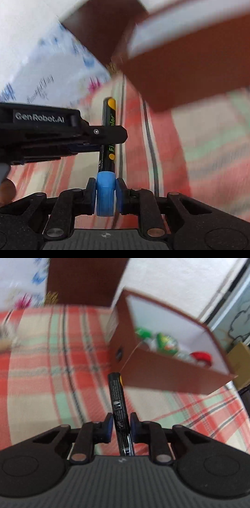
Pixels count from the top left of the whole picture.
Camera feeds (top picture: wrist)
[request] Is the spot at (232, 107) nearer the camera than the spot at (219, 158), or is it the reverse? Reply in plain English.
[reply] Of the spot at (232, 107) and the spot at (219, 158), nearest the camera position is the spot at (219, 158).
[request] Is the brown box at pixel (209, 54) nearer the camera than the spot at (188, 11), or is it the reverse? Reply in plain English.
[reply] Of the brown box at pixel (209, 54) and the spot at (188, 11), nearest the camera position is the brown box at pixel (209, 54).
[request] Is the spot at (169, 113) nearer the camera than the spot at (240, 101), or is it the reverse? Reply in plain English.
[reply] Of the spot at (169, 113) and the spot at (240, 101), nearest the camera position is the spot at (240, 101).
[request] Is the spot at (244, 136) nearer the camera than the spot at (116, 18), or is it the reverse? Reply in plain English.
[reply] Of the spot at (244, 136) and the spot at (116, 18), nearest the camera position is the spot at (244, 136).
